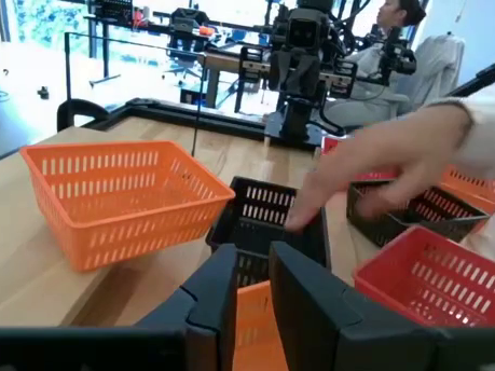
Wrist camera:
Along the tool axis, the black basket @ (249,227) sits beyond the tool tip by 322 mm.
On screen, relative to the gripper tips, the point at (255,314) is lower.
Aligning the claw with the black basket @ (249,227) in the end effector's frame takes 28 mm to the right and 138 mm down.
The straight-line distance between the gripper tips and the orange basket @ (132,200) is 341 mm.
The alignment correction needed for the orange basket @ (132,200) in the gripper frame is 119 mm to the left and 94 mm down.
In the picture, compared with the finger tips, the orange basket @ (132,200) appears higher.
